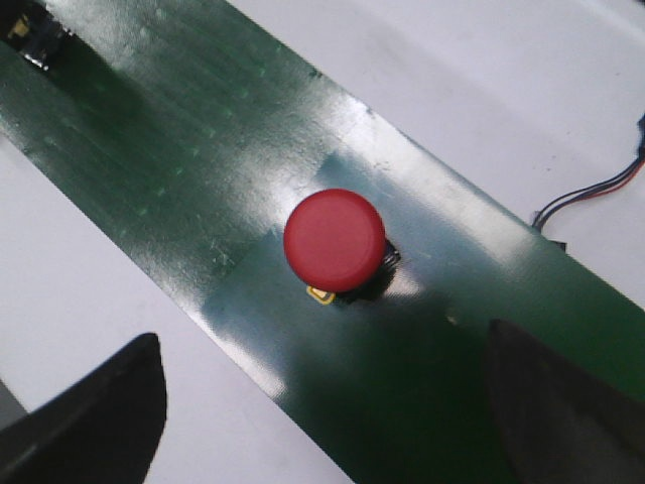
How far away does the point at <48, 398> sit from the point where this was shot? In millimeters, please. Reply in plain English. The point at <48, 398> sits 337mm from the camera.
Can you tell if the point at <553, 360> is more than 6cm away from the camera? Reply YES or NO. YES
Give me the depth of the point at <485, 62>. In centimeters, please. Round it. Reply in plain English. The point at <485, 62> lies at roughly 33cm from the camera.
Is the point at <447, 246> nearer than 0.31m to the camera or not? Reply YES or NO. YES
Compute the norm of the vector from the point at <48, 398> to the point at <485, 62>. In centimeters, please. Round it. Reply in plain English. The point at <48, 398> and the point at <485, 62> sit about 37cm from each other.
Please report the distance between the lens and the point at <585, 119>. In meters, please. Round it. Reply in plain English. The range from the camera to the point at <585, 119> is 0.31m.
